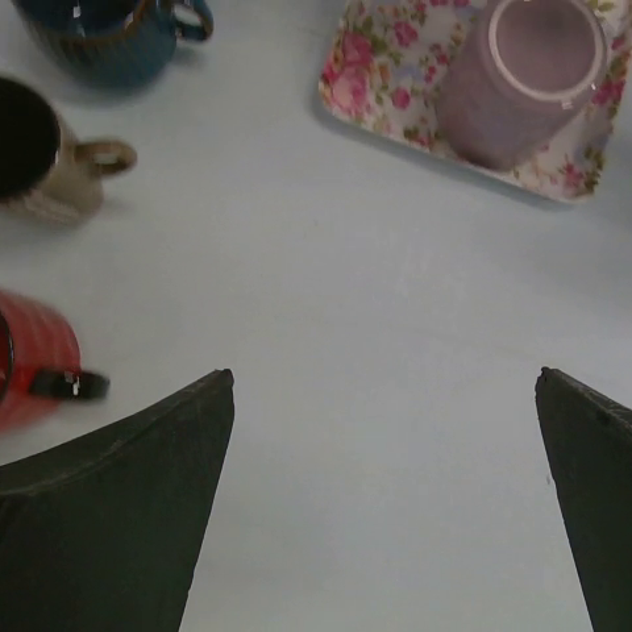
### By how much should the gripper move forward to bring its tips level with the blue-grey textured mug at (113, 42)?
~22.4 centimeters

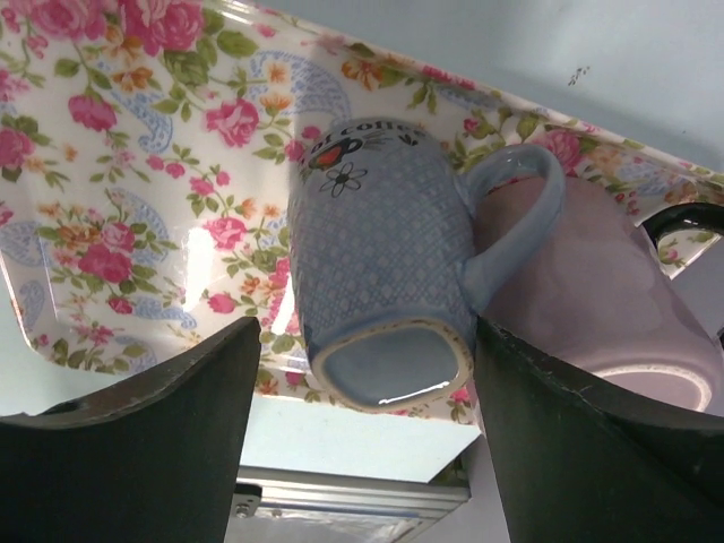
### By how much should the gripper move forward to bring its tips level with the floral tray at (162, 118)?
~6.4 centimeters

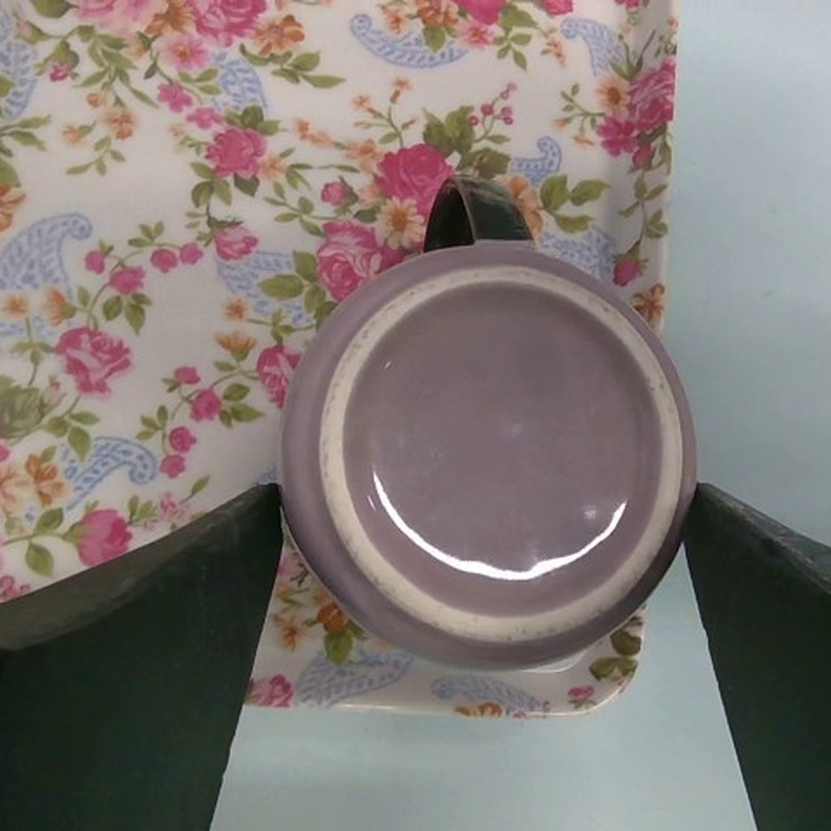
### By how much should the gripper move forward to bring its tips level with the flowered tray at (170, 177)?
~10.4 centimeters

